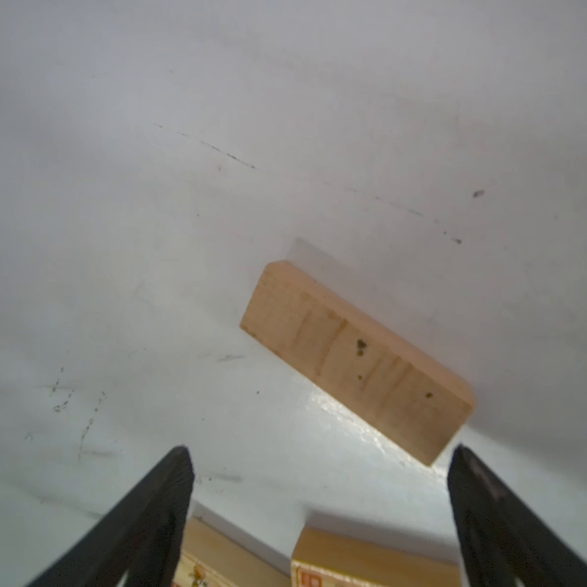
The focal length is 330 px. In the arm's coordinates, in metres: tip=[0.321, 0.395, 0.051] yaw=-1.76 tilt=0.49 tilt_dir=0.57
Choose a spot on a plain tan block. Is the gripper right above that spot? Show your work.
Plain tan block: at (356, 356)
Spot straight below the gripper: (343, 412)
Error right in the image ≈ 0.008 m
Error up in the image ≈ 0.026 m
Image right, in the arm's axes = (cos(yaw), sin(yaw)) = (cos(-1.76), sin(-1.76)) = (-0.188, -0.982)
Image up, in the arm's axes = (-sin(yaw), cos(yaw)) = (0.982, -0.188)
Move = error right * image right + error up * image up = 0.008 * (-0.188, -0.982) + 0.026 * (0.982, -0.188) = (0.024, -0.013) m
Goal = tip + move = (0.321, 0.395) + (0.024, -0.013) = (0.345, 0.382) m
Length of the move = sqrt(0.024^2 + (-0.013)^2) = 0.027 m
Lined up (within 0.02 m)? 0.027 >= 0.02, so no
